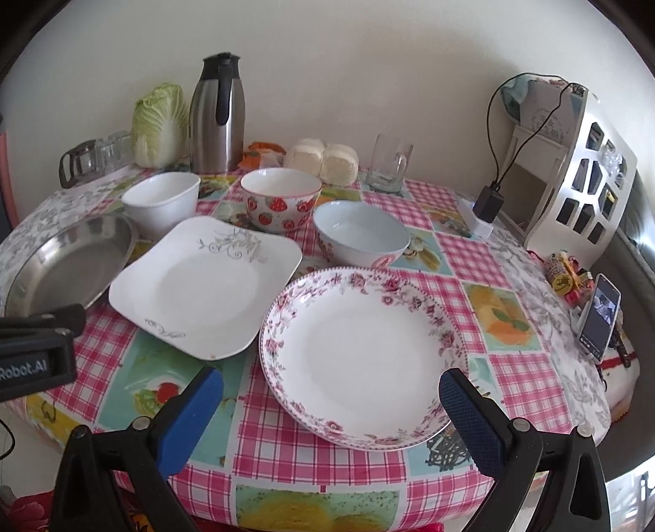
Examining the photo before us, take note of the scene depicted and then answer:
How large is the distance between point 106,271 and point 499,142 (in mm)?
958

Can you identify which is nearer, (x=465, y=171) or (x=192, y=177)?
(x=192, y=177)

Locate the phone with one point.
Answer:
(599, 319)

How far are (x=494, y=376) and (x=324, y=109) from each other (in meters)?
0.671

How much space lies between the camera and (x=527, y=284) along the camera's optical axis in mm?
368

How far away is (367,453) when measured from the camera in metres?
0.150

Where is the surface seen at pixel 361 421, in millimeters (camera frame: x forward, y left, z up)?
(166, -26, -114)

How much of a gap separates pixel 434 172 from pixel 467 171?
0.367ft

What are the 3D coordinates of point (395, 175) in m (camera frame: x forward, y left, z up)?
(0.510, -0.141, 0.193)

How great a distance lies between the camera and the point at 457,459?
146 millimetres

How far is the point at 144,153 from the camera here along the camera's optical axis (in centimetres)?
45.2

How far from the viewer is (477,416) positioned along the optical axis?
6.4cm

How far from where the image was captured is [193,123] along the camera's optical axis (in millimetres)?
441

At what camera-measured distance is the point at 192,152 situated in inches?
18.86

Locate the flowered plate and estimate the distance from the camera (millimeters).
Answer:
(362, 357), 215 millimeters

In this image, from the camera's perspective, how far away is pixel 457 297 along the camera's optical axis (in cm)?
30.5

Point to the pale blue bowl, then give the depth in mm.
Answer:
[360, 237], 322 mm

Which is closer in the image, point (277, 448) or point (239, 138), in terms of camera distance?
point (277, 448)

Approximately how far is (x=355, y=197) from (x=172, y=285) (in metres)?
0.351

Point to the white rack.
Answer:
(578,175)

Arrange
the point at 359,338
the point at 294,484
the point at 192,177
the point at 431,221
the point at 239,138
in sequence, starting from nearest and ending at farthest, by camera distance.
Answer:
the point at 294,484, the point at 359,338, the point at 192,177, the point at 431,221, the point at 239,138
